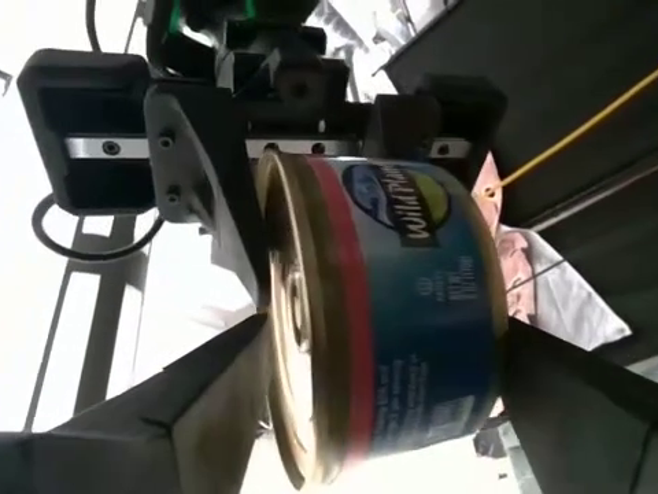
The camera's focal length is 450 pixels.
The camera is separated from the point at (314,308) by 88 millimeters.
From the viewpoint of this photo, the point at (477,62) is 1615 millimeters away.
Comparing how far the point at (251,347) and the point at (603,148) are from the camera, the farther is the point at (603,148).
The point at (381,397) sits 90 millimeters from the camera.
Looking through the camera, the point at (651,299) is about 1028 millimeters away.
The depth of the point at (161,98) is 152 millimeters.
